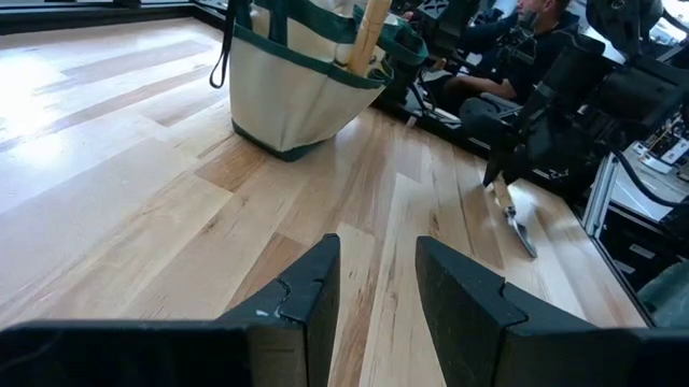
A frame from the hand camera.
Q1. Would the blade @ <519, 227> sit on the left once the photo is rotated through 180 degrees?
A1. yes

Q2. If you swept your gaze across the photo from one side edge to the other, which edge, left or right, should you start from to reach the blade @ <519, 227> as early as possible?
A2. right

